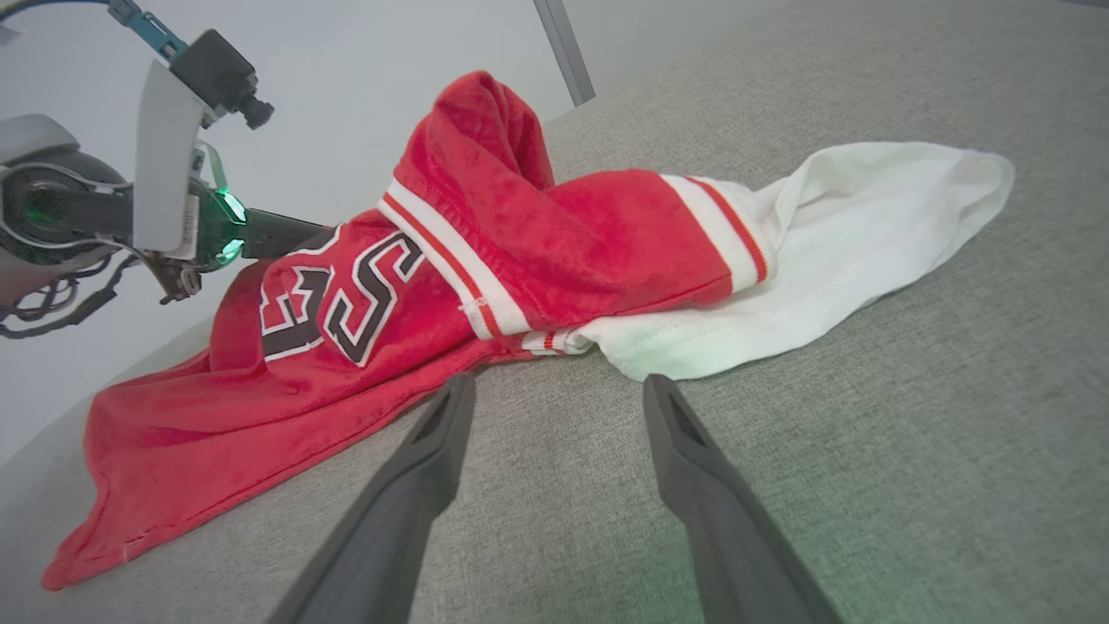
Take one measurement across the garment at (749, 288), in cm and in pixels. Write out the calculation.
Real size ≈ 13.9 cm
Edge pixels: (619, 368), (972, 151)
Size in the image = √((972 - 619)² + (368 - 151)²) = 414 px
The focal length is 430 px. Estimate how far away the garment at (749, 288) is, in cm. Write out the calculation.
Depth = focal length · real size / size in the image = 430 · 13.9 / 414 = 14.4 cm
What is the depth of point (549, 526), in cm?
13.4
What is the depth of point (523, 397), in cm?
16.5
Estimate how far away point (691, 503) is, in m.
0.08
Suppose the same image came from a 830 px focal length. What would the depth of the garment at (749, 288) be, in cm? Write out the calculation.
Depth = focal length · real size / size in the image = 830 · 13.9 / 414 = 27.9 cm
